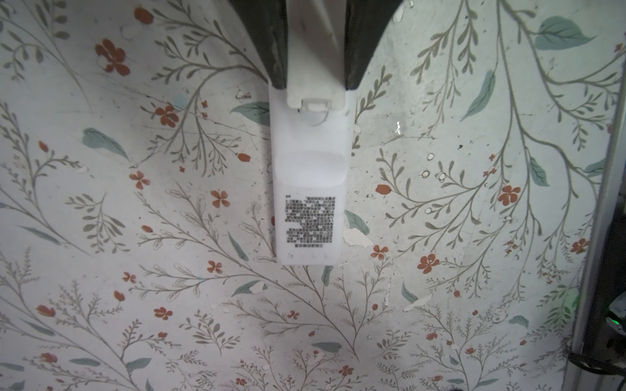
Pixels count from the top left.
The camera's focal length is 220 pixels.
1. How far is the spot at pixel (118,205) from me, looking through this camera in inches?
Roughly 6.3in.
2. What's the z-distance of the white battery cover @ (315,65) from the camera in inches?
Roughly 3.9in.
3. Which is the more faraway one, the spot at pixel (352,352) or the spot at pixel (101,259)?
The spot at pixel (352,352).
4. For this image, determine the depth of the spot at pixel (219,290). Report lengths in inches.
Roughly 7.8in.
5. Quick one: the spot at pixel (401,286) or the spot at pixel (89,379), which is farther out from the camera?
The spot at pixel (89,379).
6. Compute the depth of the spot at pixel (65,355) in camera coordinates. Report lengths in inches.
Roughly 9.1in.
